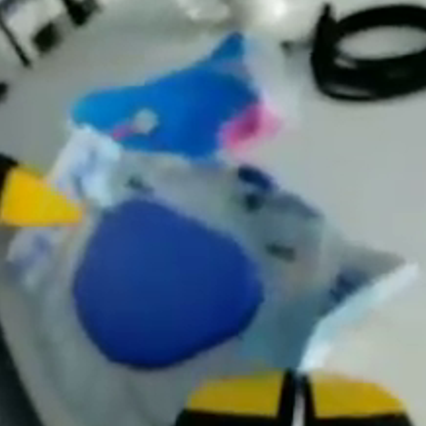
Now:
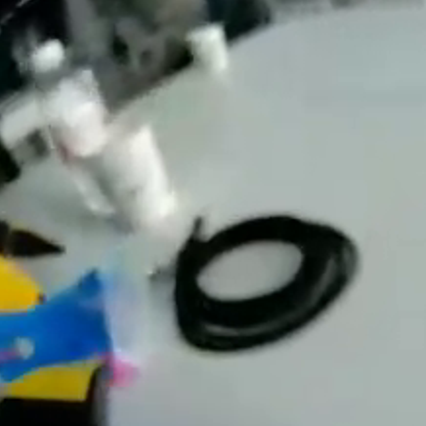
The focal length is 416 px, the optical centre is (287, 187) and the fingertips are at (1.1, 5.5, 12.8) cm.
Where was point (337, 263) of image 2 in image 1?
out of view
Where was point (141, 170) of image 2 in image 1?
out of view
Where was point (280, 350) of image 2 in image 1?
[424, 99]
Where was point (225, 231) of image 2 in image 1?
[355, 14]
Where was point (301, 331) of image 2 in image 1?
out of view
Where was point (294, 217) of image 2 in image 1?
[421, 7]
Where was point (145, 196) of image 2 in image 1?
out of view
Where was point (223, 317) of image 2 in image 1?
[361, 75]
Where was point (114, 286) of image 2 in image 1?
[253, 48]
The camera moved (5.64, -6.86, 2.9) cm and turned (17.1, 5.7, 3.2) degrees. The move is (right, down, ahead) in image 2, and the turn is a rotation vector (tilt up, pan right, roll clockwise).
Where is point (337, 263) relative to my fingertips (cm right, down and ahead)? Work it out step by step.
Match in image 1: out of view, so can't triangulate
Depth: about 23.3 cm
Right of the camera = (x - centre x) * depth / focal length = (337 - 287) * 23.3 / 416 = 2.8 cm
Down from the camera = (y - centre y) * depth / focal length = (263 - 187) * 23.3 / 416 = 4.3 cm
Offset = (right, down, depth) - fingertips = (2.8, 4.3, 23.3) - (1.1, 5.5, 12.8) = (1.7, -1.2, 10.5) cm
Between the fingers? no
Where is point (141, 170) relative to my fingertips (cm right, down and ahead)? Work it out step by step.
Match in image 1: out of view, so can't triangulate
Depth: about 32.3 cm
Right of the camera: about -11.9 cm
Down from the camera: about -1.4 cm
Offset = (right, down, depth) - fingertips = (-11.9, -1.4, 32.3) - (1.1, 5.5, 12.8) = (-13.0, -6.9, 19.5) cm
Between the fingers? no
